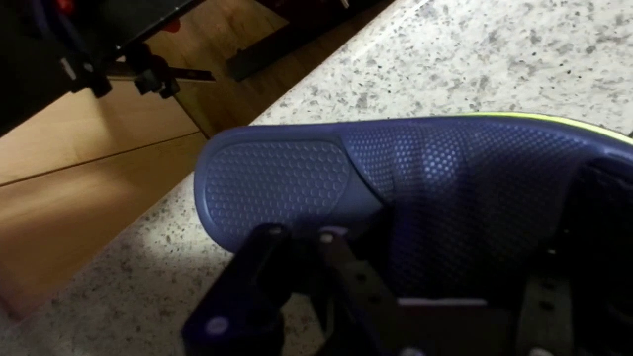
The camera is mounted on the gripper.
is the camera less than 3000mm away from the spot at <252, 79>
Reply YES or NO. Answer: YES
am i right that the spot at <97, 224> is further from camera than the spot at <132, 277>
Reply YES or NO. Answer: YES
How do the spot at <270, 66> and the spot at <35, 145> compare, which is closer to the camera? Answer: spot at <35, 145>
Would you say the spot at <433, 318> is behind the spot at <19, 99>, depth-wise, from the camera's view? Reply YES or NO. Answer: NO
